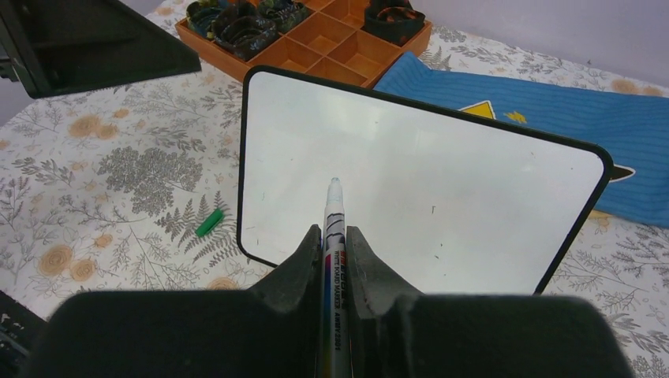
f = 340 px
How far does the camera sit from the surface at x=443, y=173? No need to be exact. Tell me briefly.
Along the camera's viewing axis, the surface at x=443, y=173 is 11 inches out.
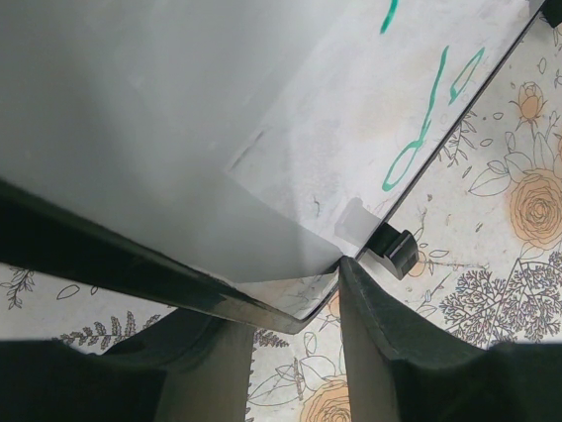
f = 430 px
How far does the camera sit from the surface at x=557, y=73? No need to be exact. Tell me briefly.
Along the camera's viewing axis, the surface at x=557, y=73 is 8 inches out.
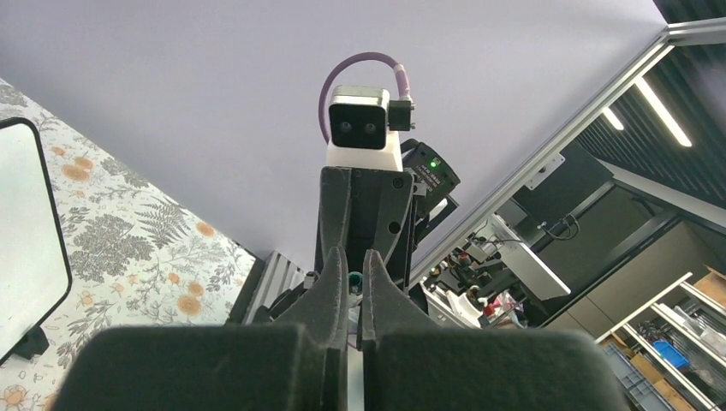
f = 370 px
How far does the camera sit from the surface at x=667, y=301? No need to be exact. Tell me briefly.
Along the camera's viewing axis, the surface at x=667, y=301 is 142 inches out.
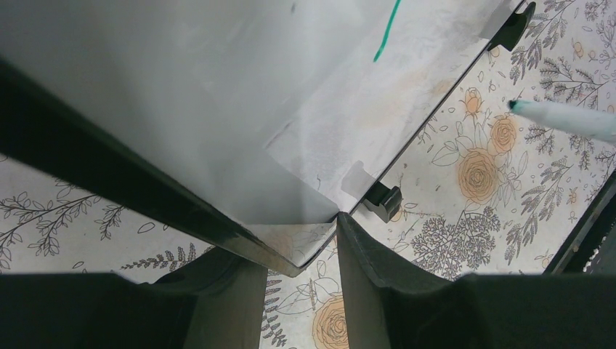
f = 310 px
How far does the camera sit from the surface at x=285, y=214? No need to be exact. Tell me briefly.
Along the camera's viewing axis, the surface at x=285, y=214 is 4 inches out.
